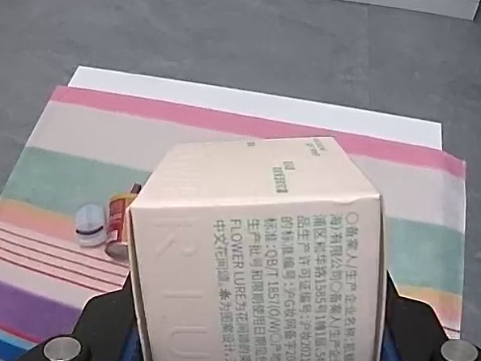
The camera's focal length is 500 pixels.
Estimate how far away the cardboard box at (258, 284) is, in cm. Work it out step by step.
True size ≈ 4.6 cm
Opposite edges: (133, 291), (385, 278)
Size in the image = √((385 − 133)² + (291 − 278)²) = 252 px
Depth = focal length × true size ÷ size in the image = 500 × 4.6 ÷ 252 = 9.1 cm
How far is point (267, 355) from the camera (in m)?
0.087
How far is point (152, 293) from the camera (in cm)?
8.5
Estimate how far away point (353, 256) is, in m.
0.085
